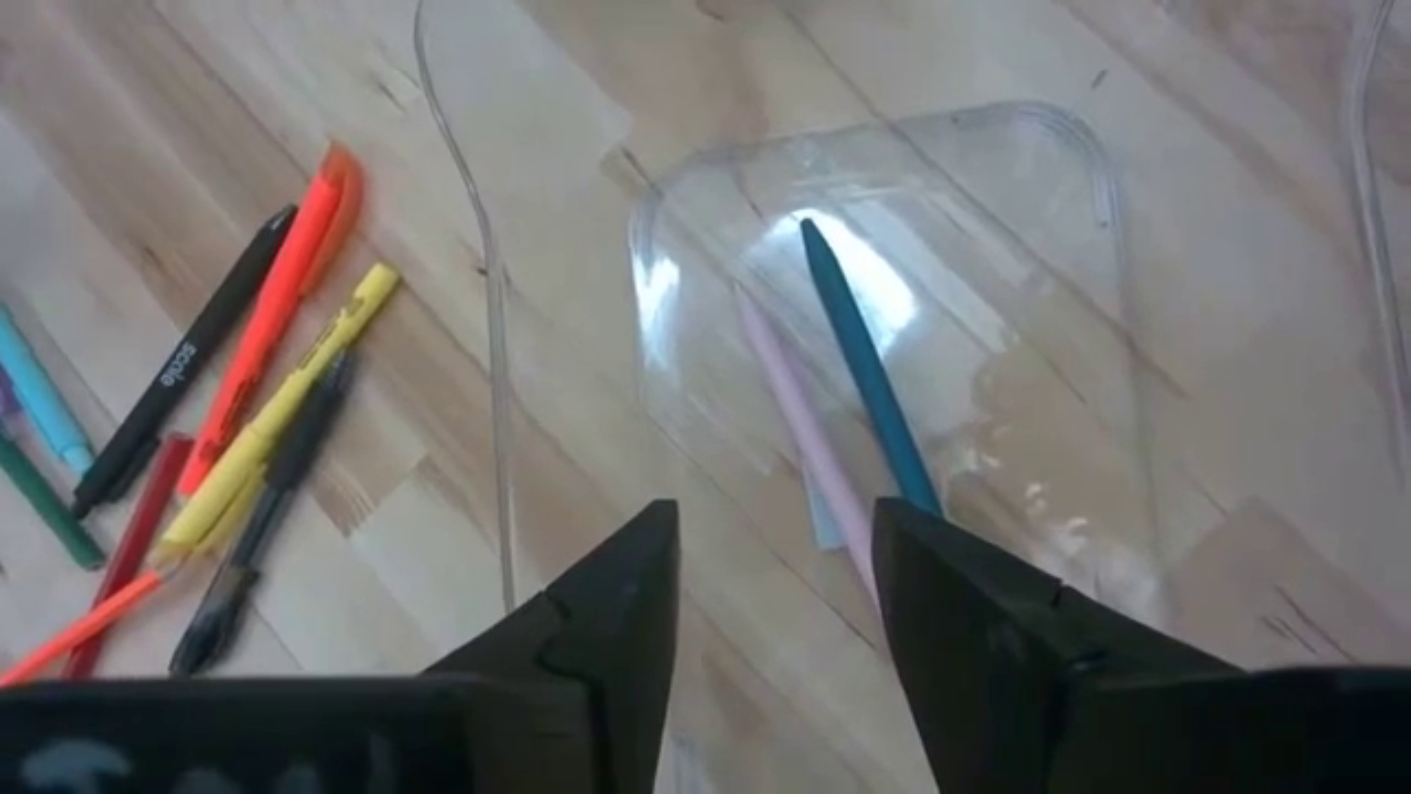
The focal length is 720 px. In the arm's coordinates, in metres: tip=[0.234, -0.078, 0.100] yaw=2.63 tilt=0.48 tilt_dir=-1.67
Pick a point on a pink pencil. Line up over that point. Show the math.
Pink pencil: pixel (821, 459)
Where the gripper would land: (817, 489)
Offset right in the picture ≈ 0.001 m
Offset up in the picture ≈ 0.009 m
Picture right, in the arm's axes = (cos(yaw), sin(yaw)) = (cos(2.63), sin(2.63)) = (-0.872, 0.490)
Picture up, in the arm's axes = (-sin(yaw), cos(yaw)) = (-0.490, -0.872)
Move = offset right × picture right + offset up × picture up = 0.001 × (-0.872, 0.490) + 0.009 × (-0.490, -0.872) = (-0.005, -0.007) m
New position = tip + move = (0.234, -0.078) + (-0.005, -0.007) = (0.229, -0.085) m
Distance to move = √((-0.005)² + (-0.007)²) = 0.009 m
Lined up before the move (within 0.02 m)? 0.009 < 0.02, so yes
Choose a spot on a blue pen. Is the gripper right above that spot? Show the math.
Blue pen: pixel (36, 393)
Where the gripper would land: (817, 489)
Offset right in the picture ≈ -0.298 m
Offset up in the picture ≈ 0.035 m
Picture right, in the arm's axes = (cos(yaw), sin(yaw)) = (cos(2.63), sin(2.63)) = (-0.872, 0.490)
Picture up, in the arm's axes = (-sin(yaw), cos(yaw)) = (-0.490, -0.872)
Move = offset right × picture right + offset up × picture up = -0.298 × (-0.872, 0.490) + 0.035 × (-0.490, -0.872) = (0.243, -0.177) m
New position = tip + move = (0.234, -0.078) + (0.243, -0.177) = (0.477, -0.255) m
Distance to move = √(0.243² + (-0.177)²) = 0.301 m
Lined up (within 0.02 m)? 0.301 ≥ 0.02, so no
